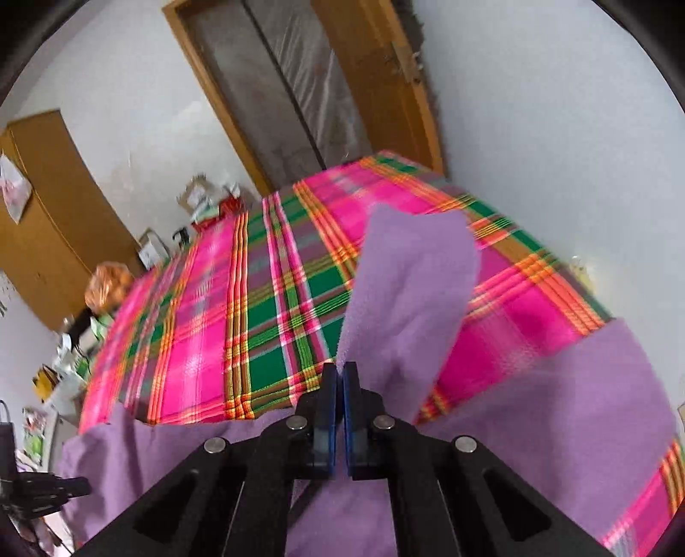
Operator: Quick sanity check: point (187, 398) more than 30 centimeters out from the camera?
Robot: no
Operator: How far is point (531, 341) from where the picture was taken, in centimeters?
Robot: about 14.7 centimeters
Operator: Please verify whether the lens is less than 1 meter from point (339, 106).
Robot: no
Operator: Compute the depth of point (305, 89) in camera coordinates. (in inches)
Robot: about 54.1 inches
